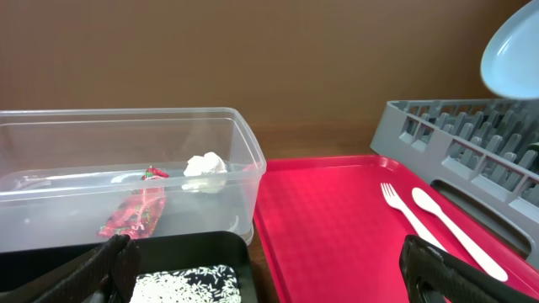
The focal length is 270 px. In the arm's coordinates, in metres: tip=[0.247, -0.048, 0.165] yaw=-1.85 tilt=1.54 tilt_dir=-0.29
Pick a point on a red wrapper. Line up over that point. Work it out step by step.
Red wrapper: pixel (133, 219)
Going straight down, the gripper lands: below the picture
Gap right in the picture ≈ -0.116 m
Gap up in the picture ≈ 0.127 m
Picture right, in the arm's axes = (cos(yaw), sin(yaw)) = (cos(-1.85), sin(-1.85)) = (-0.276, -0.961)
Picture up, in the arm's axes = (-sin(yaw), cos(yaw)) = (0.961, -0.276)
Move = gap right * picture right + gap up * picture up = -0.116 * (-0.276, -0.961) + 0.127 * (0.961, -0.276) = (0.154, 0.076) m
New position = tip + move = (0.247, -0.048) + (0.154, 0.076) = (0.401, 0.028) m
Distance to move = sqrt(0.154^2 + 0.076^2) = 0.172 m
Lined up to begin with (within 0.02 m)? 0.172 >= 0.02, so no
